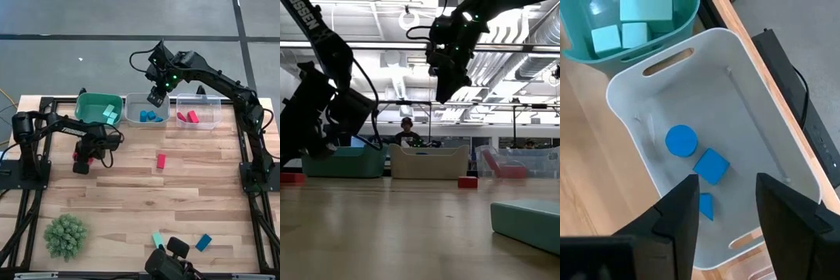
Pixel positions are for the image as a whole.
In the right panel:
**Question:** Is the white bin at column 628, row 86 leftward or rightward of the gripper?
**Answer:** left

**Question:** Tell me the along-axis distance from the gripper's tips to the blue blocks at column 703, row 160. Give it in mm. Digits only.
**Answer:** 155

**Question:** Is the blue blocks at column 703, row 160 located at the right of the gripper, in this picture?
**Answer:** No.

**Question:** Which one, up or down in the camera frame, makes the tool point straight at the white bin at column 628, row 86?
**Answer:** up

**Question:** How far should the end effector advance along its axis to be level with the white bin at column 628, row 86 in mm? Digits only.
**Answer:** 164

